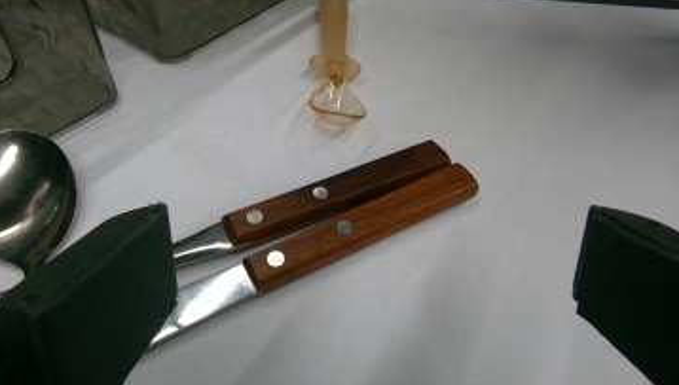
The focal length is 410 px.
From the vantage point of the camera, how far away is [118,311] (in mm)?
66

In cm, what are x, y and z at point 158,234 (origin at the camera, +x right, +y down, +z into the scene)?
(-3.4, 0.8, 7.7)

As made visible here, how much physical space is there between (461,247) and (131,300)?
0.126 m

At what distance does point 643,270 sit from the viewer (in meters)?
0.068

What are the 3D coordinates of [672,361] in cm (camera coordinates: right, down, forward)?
(5.3, 2.7, 6.5)

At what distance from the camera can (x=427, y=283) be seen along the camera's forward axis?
0.495ft

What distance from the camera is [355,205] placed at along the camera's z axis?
162 mm

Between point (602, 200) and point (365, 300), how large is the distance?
125 mm

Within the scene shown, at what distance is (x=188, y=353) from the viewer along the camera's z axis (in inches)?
4.94

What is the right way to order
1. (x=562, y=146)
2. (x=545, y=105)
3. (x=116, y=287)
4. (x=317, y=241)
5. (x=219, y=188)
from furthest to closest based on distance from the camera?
1. (x=545, y=105)
2. (x=562, y=146)
3. (x=219, y=188)
4. (x=317, y=241)
5. (x=116, y=287)

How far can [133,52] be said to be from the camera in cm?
21.6

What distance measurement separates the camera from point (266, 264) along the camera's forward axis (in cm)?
13.7

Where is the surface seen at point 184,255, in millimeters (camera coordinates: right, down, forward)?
(-53, 21, 140)

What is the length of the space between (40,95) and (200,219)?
79mm

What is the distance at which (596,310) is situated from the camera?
0.078 metres

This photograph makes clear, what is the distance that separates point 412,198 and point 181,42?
14.4 centimetres

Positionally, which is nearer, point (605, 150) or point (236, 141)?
point (236, 141)

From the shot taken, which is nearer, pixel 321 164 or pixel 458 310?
pixel 458 310

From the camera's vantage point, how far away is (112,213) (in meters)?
0.153

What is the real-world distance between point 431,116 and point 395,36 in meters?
0.075

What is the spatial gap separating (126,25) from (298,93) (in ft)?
0.315

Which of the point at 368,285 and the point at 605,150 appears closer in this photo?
the point at 368,285

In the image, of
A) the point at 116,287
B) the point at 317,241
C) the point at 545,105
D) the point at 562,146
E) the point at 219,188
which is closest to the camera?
the point at 116,287
